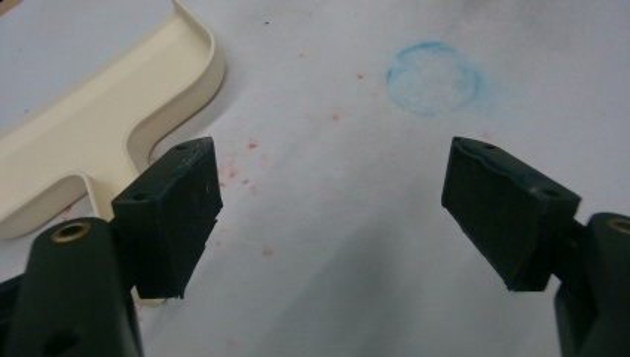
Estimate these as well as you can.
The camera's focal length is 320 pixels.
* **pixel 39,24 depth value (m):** 0.287
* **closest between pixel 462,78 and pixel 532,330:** pixel 532,330
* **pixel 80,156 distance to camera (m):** 0.197
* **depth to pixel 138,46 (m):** 0.234
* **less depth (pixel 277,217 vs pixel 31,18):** pixel 277,217
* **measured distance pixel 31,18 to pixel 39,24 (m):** 0.018
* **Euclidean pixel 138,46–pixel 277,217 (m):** 0.181
